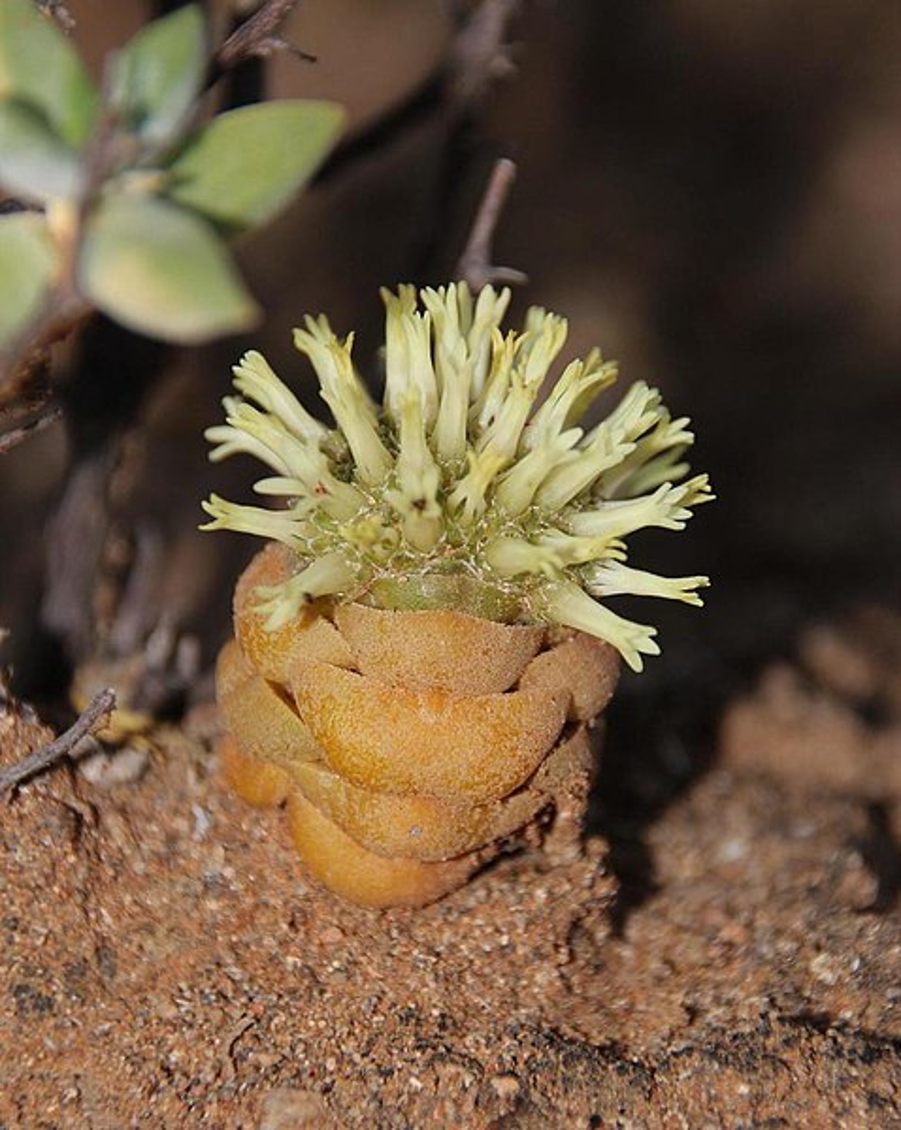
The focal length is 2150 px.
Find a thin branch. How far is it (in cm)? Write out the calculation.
Pixel: (485, 232)
Endpoints: (479, 289), (502, 157)
Apparent span = sqrt((502 - 479)^2 + (289 - 157)^2) = 134 px
Physical span: about 1.2 cm
Distance from the camera = focal length * physical span / apparent span = 2150 * 1.2 / 134 = 19.3 cm
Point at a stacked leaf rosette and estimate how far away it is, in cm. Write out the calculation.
Pixel: (438, 590)
Endpoints: (364, 901), (506, 296)
Apparent span = sqrt((506 - 364)^2 + (901 - 296)^2) = 621 px
Physical span: about 4.6 cm
Distance from the camera = focal length * physical span / apparent span = 2150 * 4.6 / 621 = 15.9 cm
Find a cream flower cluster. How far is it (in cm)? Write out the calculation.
Pixel: (460, 471)
Endpoints: (208, 430), (709, 498)
Apparent span = sqrt((709 - 208)^2 + (498 - 430)^2) = 506 px
Physical span: about 3.7 cm
Distance from the camera = focal length * physical span / apparent span = 2150 * 3.7 / 506 = 15.7 cm
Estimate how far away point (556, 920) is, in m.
0.172
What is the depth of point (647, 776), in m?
0.210
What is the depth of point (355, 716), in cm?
15.6
